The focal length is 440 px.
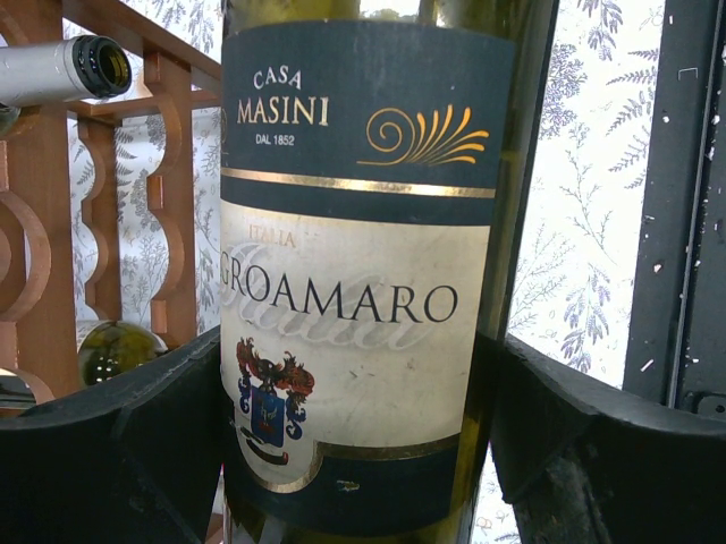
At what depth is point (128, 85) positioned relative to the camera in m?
0.231

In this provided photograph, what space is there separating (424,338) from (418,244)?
0.019m

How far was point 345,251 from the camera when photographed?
80 mm

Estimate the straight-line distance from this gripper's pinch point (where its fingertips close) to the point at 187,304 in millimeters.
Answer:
259

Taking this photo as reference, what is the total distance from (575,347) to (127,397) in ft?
1.265

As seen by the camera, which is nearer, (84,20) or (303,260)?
(303,260)

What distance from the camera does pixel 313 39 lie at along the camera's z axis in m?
0.074

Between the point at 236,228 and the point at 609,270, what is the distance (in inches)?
14.60

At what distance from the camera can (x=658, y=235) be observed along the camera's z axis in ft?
1.231

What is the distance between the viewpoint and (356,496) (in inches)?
3.65

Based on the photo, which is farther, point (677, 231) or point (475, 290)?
point (677, 231)

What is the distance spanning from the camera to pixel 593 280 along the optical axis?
38.1cm

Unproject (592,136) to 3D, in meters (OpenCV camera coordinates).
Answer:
(0.195, -0.119, 0.375)

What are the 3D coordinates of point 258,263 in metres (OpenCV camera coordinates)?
(-0.021, -0.003, 0.088)

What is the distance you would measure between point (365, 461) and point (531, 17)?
0.092 m

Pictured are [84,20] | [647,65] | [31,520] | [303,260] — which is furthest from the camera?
[647,65]

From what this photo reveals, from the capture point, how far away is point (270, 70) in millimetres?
79

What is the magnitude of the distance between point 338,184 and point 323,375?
37 millimetres

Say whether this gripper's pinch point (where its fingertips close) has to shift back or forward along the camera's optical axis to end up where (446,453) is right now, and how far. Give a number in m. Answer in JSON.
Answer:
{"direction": "back", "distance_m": 0.052}

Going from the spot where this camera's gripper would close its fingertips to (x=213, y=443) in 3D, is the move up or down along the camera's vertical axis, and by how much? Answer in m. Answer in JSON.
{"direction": "down", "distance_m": 0.027}

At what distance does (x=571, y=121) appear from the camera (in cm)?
37.9

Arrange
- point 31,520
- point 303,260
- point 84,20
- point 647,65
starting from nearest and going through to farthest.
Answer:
point 31,520 → point 303,260 → point 84,20 → point 647,65

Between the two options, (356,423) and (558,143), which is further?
(558,143)

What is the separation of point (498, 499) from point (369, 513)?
385 mm

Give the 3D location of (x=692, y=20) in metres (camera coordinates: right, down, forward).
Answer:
(0.264, -0.206, 0.353)

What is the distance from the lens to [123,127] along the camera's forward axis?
1.750 ft

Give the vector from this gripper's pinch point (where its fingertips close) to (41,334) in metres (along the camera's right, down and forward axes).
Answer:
(-0.183, 0.014, 0.100)
